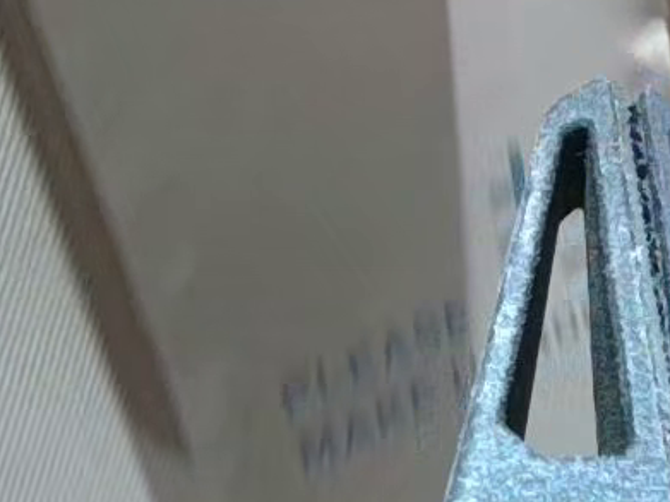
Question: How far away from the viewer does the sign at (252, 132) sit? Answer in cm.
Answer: I'd estimate 15.4cm.

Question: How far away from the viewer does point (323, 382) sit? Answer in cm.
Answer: I'd estimate 17.5cm.

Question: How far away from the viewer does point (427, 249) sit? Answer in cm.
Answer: I'd estimate 17.4cm.

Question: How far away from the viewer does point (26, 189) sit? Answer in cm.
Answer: I'd estimate 20.3cm.

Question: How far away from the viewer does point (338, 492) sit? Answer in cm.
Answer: I'd estimate 18.8cm.

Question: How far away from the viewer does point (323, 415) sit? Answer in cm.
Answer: I'd estimate 17.8cm.

